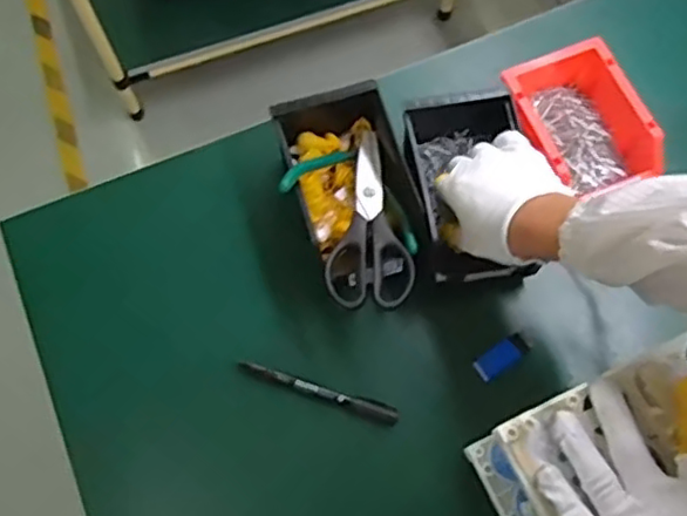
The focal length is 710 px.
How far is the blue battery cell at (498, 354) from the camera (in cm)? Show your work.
Edge pixels: (478, 374), (525, 340)
Real span parallel to the image plane ≈ 5.2 cm
Apparent span = √((525 - 478)² + (374 - 340)²) = 58 px
Distance = focal length × real span / apparent span = 710 × 5.2 / 58 = 63.7 cm
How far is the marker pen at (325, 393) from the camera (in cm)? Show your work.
Edge pixels: (237, 364), (399, 419)
Real span parallel to the image plane ≈ 15.0 cm
Apparent span = √((399 - 237)² + (419 - 364)²) = 171 px
Distance = focal length × real span / apparent span = 710 × 15.0 / 171 = 62.3 cm
